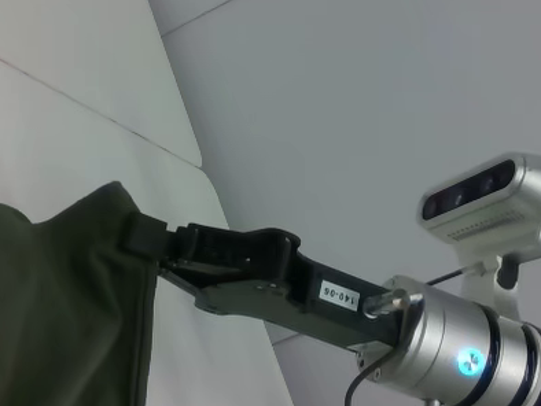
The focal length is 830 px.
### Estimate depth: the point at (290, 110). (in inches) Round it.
The distance between the lens and the point at (290, 110) is 35 in.

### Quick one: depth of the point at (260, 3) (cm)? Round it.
Seen from the camera, the point at (260, 3) lies at a depth of 92 cm.

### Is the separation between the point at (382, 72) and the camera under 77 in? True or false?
true

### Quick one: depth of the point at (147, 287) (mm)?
The distance between the lens and the point at (147, 287) is 488 mm.

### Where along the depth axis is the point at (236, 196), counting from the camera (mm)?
The point at (236, 196) is at a depth of 906 mm.

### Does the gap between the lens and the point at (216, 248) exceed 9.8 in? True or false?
true

